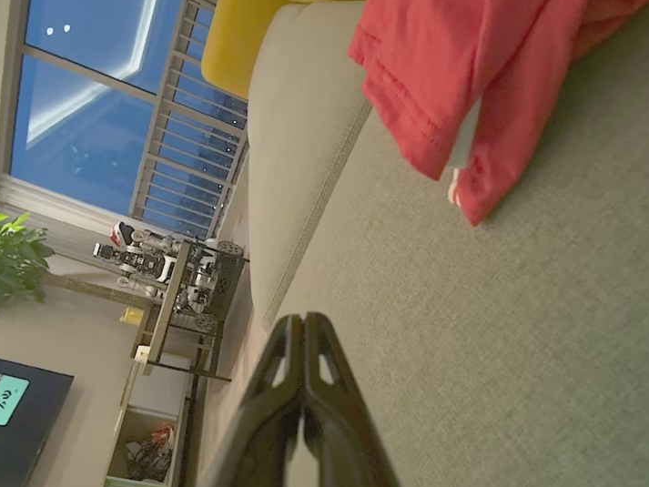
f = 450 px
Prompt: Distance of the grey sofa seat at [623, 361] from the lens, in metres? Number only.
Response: 0.143

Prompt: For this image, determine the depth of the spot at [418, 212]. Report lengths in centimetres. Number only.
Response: 26.3

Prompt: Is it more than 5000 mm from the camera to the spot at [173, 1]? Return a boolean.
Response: false

